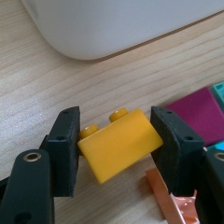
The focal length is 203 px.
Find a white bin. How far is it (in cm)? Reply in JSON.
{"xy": [121, 23], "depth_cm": 11.7}
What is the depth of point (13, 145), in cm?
12.3
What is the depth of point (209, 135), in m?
0.113
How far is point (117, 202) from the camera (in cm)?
11.8
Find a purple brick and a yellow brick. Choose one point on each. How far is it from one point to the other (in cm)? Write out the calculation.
Purple brick: at (202, 114), depth ~ 11.6 cm
Yellow brick: at (119, 143), depth ~ 8.6 cm
Difference in the image plane ~ 5.3 cm
Depth difference = 11.6 - 8.6 = 3.0 cm
Distance = sqrt(difference in the image plane**2 + depth difference**2) = sqrt(5.3**2 + 3.0**2) = 6.1 cm
